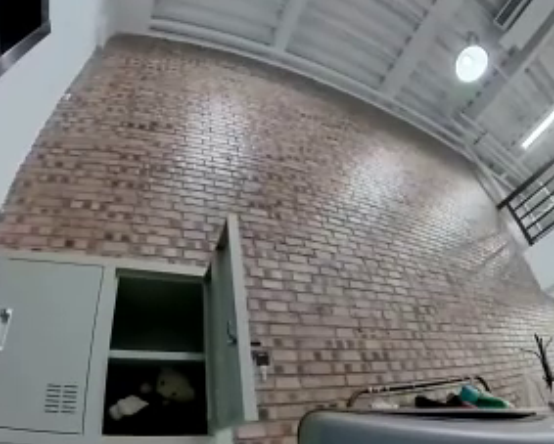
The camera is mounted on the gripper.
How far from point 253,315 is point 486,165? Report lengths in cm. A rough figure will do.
approx 599 cm
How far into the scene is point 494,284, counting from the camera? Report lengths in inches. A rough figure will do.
104 in.
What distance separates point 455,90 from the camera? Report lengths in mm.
Its depth is about 4750 mm.
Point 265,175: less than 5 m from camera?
yes
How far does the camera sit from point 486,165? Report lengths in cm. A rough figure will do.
Close to 536 cm.
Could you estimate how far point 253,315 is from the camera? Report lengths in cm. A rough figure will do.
The camera is 125 cm from point 253,315.
